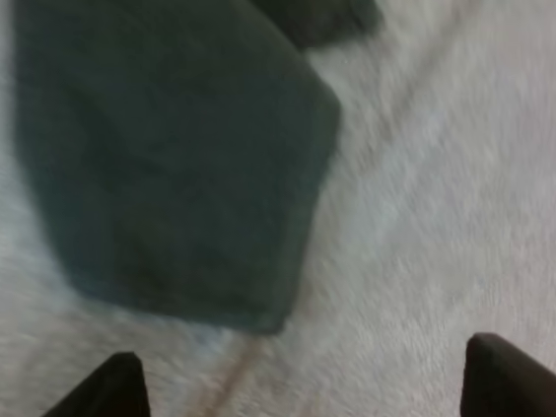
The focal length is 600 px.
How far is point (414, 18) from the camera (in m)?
0.28
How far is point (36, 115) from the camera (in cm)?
25.0
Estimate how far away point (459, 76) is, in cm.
27.3
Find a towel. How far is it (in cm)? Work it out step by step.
Pixel: (163, 148)
Opposite edges: (22, 167), (327, 167)
Span in the image = 327 - 22 = 305 px
Actual span: about 12.6 cm
Distance = focal length * actual span / span in the image = 600 * 12.6 / 305 = 24.8 cm
